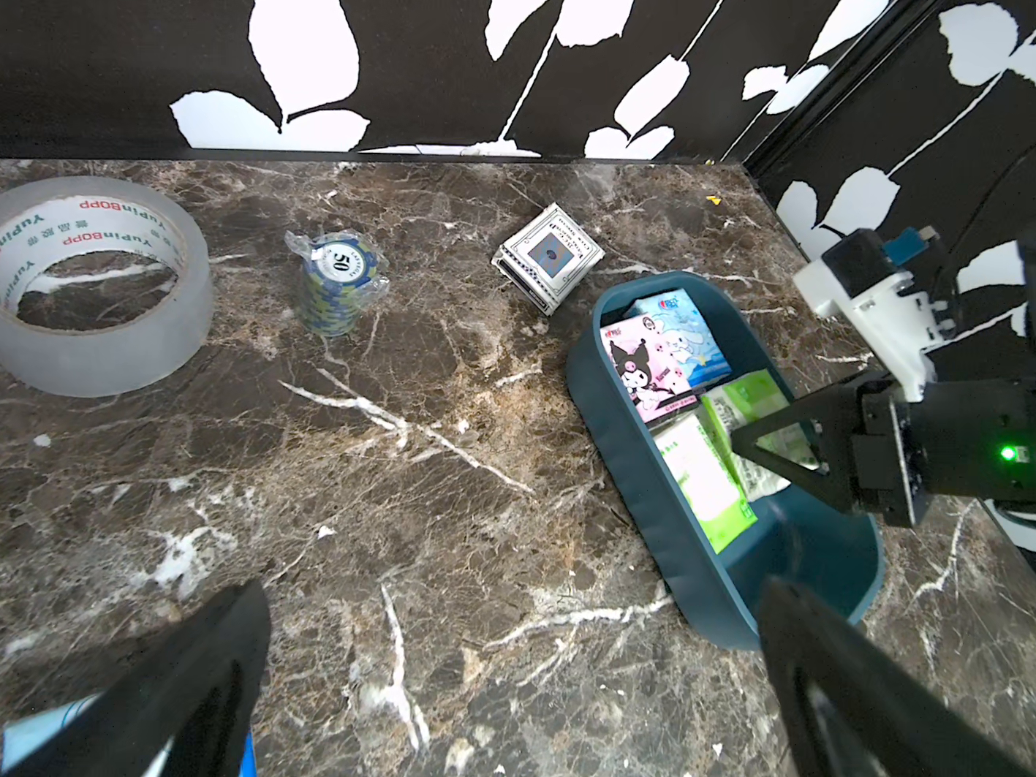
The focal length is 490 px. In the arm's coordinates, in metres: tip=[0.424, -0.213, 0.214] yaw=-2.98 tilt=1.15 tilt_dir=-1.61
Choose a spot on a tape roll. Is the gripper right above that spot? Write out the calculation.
Tape roll: pixel (50, 221)
Where the gripper would land: (358, 675)
Gap right in the picture: about -0.194 m
Gap up in the picture: about 0.177 m
Picture right, in the arm's axes = (cos(yaw), sin(yaw)) = (cos(-2.98), sin(-2.98)) = (-0.987, -0.161)
Picture up, in the arm's axes = (-sin(yaw), cos(yaw)) = (0.161, -0.987)
Move = gap right * picture right + gap up * picture up = -0.194 * (-0.987, -0.161) + 0.177 * (0.161, -0.987) = (0.220, -0.143) m
Target = tip + move = (0.424, -0.213) + (0.220, -0.143) = (0.644, -0.356) m
Length of the move = sqrt(0.220^2 + (-0.143)^2) = 0.262 m
Lined up (within 0.02 m)? 0.262 >= 0.02, so no
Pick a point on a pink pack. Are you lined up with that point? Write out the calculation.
Pink pack: pixel (640, 351)
Where the gripper would land: (358, 675)
Gap right in the picture: about 0.148 m
Gap up in the picture: about 0.177 m
Picture right, in the arm's axes = (cos(yaw), sin(yaw)) = (cos(-2.98), sin(-2.98)) = (-0.987, -0.161)
Picture up, in the arm's axes = (-sin(yaw), cos(yaw)) = (0.161, -0.987)
Move = gap right * picture right + gap up * picture up = 0.148 * (-0.987, -0.161) + 0.177 * (0.161, -0.987) = (-0.118, -0.199) m
Target = tip + move = (0.424, -0.213) + (-0.118, -0.199) = (0.306, -0.412) m
Length of the move = sqrt((-0.118)^2 + (-0.199)^2) = 0.231 m
Lined up (within 0.02 m)? 0.231 >= 0.02, so no
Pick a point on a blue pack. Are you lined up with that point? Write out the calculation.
Blue pack: pixel (683, 327)
Where the gripper would land: (358, 675)
Gap right in the picture: about 0.197 m
Gap up in the picture: about 0.211 m
Picture right, in the arm's axes = (cos(yaw), sin(yaw)) = (cos(-2.98), sin(-2.98)) = (-0.987, -0.161)
Picture up, in the arm's axes = (-sin(yaw), cos(yaw)) = (0.161, -0.987)
Move = gap right * picture right + gap up * picture up = 0.197 * (-0.987, -0.161) + 0.211 * (0.161, -0.987) = (-0.160, -0.240) m
Target = tip + move = (0.424, -0.213) + (-0.160, -0.240) = (0.264, -0.453) m
Length of the move = sqrt((-0.160)^2 + (-0.240)^2) = 0.288 m
Lined up (within 0.02 m)? 0.288 >= 0.02, so no
